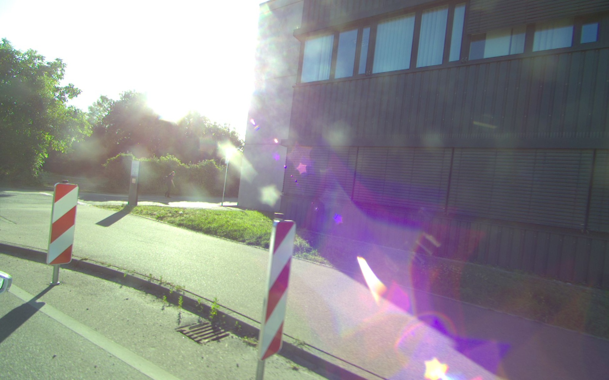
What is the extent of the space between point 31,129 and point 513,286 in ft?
79.1

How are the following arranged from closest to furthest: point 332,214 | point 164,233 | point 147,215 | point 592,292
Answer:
point 592,292 → point 164,233 → point 332,214 → point 147,215

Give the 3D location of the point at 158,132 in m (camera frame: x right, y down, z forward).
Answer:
(-24.26, -10.53, 51.47)

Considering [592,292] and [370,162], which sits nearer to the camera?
[592,292]

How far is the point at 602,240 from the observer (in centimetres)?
589

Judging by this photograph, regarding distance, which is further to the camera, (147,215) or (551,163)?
(147,215)

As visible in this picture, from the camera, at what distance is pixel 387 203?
27.0 feet

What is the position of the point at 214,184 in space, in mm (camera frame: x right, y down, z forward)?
(-8308, -1267, 28495)

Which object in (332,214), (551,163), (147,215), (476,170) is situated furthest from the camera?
(147,215)

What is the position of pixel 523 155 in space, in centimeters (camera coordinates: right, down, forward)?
(459, -88, 660)

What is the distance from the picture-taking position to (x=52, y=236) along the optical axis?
21.7 ft

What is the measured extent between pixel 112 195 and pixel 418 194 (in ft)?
63.8

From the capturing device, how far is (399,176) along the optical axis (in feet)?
26.7

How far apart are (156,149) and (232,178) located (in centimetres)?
3975

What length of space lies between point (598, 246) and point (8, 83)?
88.8 ft

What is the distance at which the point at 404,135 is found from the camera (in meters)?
8.22

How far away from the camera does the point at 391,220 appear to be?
8.31m

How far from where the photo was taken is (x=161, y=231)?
8.55 m

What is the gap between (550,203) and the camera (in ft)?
20.8

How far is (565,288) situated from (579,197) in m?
1.78

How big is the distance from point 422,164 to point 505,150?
1753 mm

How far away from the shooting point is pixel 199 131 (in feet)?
190
